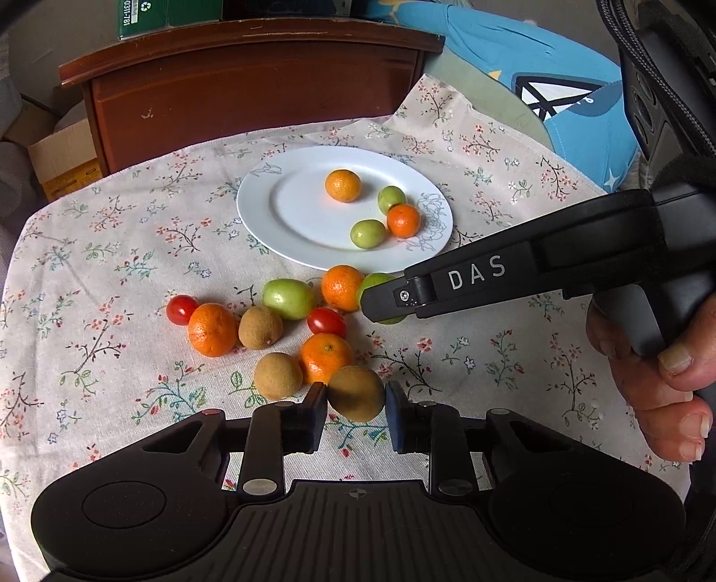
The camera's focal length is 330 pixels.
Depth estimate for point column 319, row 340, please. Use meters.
About 0.190 meters.
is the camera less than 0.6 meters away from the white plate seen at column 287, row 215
Yes.
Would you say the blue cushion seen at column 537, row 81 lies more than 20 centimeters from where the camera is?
Yes.
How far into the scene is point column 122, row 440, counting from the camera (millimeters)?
About 150 millimeters.
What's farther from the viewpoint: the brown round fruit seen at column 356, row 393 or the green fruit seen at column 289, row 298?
The green fruit.
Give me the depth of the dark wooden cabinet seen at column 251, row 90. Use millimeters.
About 321 millimeters.
